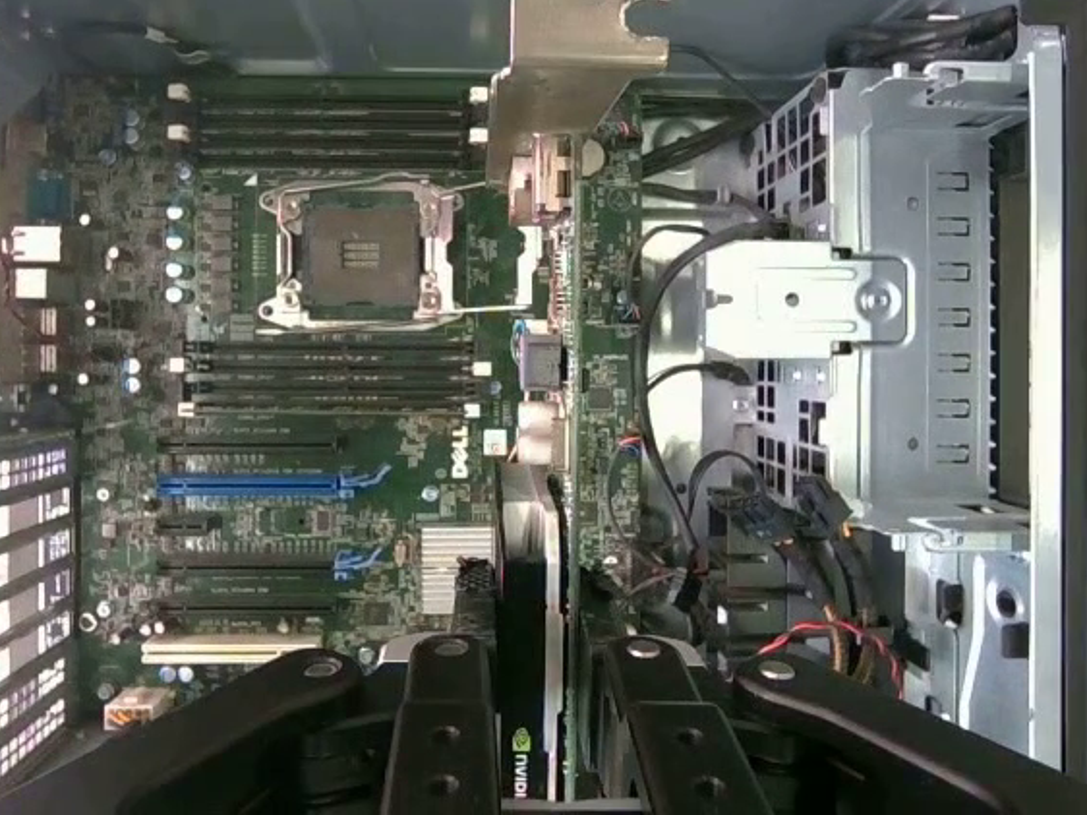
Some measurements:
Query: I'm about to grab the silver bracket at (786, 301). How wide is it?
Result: 4.7 cm or so.
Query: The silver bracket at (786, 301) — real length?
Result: It comes to about 8.3 cm.
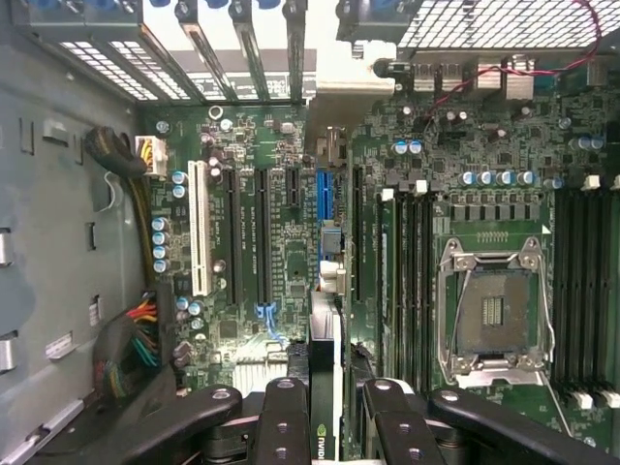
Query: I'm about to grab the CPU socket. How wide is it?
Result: 7.9 cm or so.
